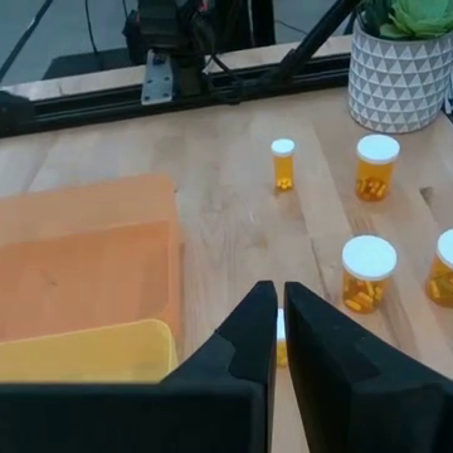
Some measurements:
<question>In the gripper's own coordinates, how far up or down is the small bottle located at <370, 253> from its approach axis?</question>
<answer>8.1 centimeters down</answer>
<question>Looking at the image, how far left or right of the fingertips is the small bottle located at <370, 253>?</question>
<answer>9.7 centimeters to the right</answer>
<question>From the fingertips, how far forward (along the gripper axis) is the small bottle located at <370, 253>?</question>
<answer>22.2 centimeters</answer>
